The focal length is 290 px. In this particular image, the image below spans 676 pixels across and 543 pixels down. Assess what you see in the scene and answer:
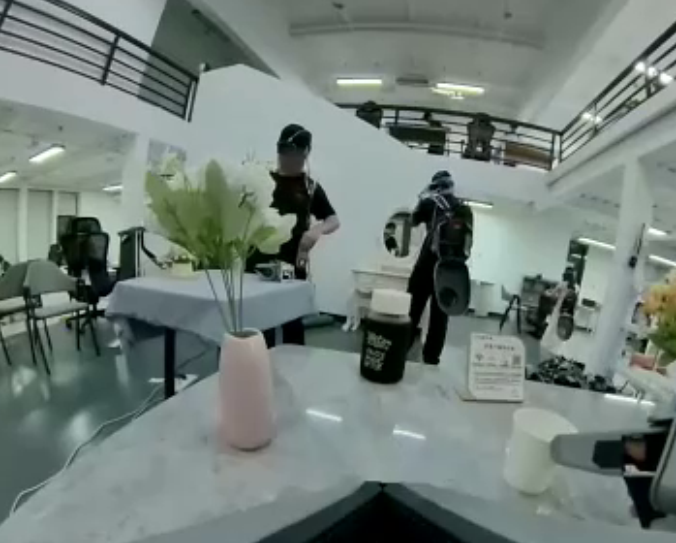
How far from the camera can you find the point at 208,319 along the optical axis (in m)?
1.047

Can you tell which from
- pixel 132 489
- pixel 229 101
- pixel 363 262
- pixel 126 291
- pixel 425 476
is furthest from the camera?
pixel 229 101

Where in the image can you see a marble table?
[115, 493]

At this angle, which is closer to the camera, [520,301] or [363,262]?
[363,262]

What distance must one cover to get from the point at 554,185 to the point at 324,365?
5227 mm

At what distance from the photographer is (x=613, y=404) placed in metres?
0.403

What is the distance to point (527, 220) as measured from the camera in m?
4.714

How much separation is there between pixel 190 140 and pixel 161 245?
1933mm

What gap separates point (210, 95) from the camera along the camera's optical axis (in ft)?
13.661

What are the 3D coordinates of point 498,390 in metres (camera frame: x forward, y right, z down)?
(0.422, 0.274, 0.197)

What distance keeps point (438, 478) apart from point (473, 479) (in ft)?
0.133

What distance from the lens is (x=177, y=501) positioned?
19.6cm

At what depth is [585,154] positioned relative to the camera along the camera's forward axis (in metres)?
2.951

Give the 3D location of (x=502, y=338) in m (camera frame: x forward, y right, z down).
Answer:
(0.449, 0.286, 0.108)

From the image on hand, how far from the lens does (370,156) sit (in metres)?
3.722

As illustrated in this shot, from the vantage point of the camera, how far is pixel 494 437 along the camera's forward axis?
1.036 ft

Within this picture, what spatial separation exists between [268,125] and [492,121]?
3.640m

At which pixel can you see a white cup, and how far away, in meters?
(533, 450), 0.207 meters

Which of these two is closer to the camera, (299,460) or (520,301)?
(299,460)
